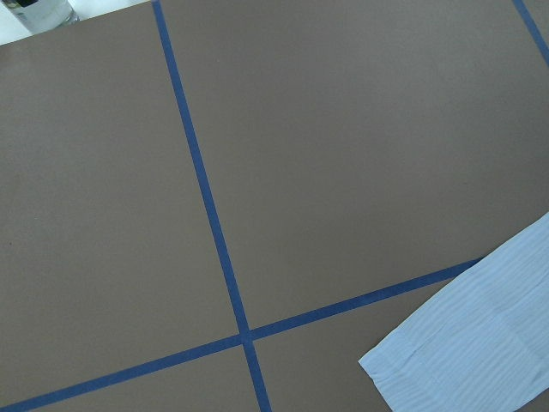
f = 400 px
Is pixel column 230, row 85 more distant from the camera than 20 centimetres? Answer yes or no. yes
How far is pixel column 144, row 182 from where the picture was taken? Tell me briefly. Its depth is about 41.9 centimetres.
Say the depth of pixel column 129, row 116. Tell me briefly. About 43.7 centimetres from the camera.
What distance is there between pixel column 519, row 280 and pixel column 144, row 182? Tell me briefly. Close to 38.4 centimetres.
